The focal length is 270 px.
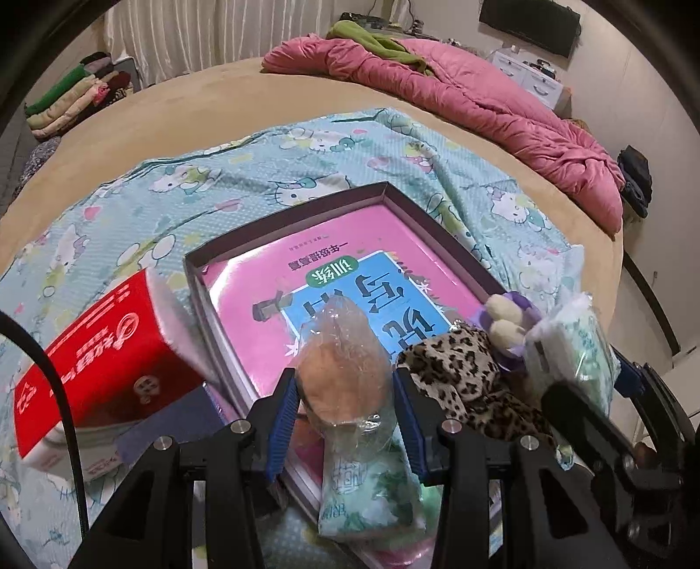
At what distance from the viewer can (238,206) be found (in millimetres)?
282

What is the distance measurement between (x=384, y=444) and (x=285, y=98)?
0.713 metres

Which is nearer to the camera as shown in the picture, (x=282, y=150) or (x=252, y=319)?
(x=252, y=319)

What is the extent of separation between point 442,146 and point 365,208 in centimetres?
26.3

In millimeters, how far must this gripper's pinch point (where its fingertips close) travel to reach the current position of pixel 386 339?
84

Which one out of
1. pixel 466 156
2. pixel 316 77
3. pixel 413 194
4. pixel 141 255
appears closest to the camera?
pixel 141 255

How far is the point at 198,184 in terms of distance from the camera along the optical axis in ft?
0.977

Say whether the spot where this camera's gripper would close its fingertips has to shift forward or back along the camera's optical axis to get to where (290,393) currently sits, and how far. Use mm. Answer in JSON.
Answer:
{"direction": "back", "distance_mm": 27}

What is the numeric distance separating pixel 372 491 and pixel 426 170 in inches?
15.84

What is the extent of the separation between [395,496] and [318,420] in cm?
5.1

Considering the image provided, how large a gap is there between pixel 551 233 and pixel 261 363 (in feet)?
1.438

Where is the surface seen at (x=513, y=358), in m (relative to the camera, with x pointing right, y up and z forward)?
(0.096, -0.030, 0.132)

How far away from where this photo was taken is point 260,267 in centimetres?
22.6

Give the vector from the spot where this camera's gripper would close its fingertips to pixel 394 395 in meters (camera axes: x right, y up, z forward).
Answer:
(0.021, -0.004, -0.020)

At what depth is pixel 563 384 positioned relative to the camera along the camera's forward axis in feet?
0.244

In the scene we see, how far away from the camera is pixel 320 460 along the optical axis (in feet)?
0.508

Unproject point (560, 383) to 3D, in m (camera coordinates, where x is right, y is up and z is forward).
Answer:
(0.081, -0.029, 0.076)

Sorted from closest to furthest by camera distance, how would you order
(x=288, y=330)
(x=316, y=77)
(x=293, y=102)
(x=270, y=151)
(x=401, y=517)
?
(x=401, y=517) → (x=288, y=330) → (x=270, y=151) → (x=293, y=102) → (x=316, y=77)

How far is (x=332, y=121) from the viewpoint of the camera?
0.430m

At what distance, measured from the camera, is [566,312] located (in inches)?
3.13

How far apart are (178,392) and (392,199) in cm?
27.1

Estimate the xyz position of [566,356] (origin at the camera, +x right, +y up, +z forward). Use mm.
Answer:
(80, -18, 73)

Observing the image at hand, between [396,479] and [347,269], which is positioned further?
[347,269]

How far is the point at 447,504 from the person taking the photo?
4.9 centimetres

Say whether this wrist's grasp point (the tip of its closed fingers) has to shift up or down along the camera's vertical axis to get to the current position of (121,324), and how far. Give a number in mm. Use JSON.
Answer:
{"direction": "up", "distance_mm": 25}

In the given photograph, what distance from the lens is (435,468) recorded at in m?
0.063

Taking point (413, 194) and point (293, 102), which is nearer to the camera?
point (413, 194)
